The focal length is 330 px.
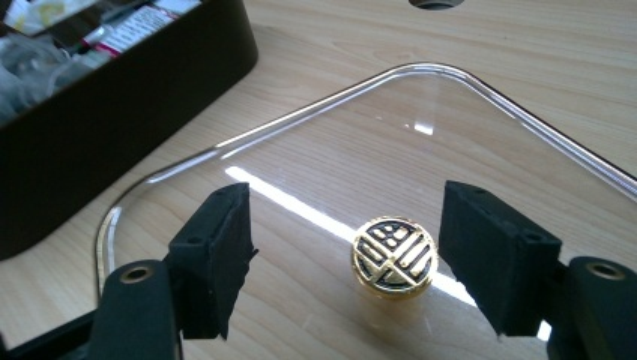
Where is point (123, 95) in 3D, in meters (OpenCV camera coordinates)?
(-0.115, -0.051, 0.193)

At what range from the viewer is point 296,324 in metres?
0.143

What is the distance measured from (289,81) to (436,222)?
0.154 m

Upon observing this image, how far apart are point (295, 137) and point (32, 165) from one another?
0.472 feet

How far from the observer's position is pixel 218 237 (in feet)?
0.236

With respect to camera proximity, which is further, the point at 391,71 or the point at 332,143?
the point at 391,71

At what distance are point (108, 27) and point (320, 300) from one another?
24.3 cm

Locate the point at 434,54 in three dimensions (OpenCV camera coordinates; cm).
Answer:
(8.9, -9.6, 24.6)

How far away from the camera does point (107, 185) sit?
20.8 cm

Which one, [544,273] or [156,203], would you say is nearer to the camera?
[544,273]

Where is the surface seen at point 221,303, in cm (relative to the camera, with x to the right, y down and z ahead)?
(-2.1, 2.7, 7.2)

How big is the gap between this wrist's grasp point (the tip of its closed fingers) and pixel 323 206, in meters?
0.067

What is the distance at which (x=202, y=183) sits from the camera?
0.200m

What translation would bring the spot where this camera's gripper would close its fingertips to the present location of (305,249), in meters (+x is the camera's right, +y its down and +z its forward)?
(-0.015, 0.026, 0.052)

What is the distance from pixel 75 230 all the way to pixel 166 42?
12.6 centimetres

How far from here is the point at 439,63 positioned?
0.238 metres

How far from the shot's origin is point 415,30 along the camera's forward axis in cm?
27.0

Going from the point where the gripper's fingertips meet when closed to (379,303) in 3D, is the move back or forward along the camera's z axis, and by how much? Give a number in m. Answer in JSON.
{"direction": "forward", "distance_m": 0.031}

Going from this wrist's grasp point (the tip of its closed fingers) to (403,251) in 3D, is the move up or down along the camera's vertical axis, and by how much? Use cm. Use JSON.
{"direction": "down", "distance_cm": 1.9}

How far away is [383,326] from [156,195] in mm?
151

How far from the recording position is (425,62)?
242mm

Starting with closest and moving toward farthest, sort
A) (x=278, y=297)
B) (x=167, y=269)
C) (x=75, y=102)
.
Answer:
(x=167, y=269) → (x=278, y=297) → (x=75, y=102)

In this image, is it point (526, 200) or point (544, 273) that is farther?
point (526, 200)

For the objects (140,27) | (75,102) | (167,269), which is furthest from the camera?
(140,27)

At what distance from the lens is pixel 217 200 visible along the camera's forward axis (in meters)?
0.089

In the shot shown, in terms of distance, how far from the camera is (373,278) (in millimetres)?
124

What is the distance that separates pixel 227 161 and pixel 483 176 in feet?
0.496
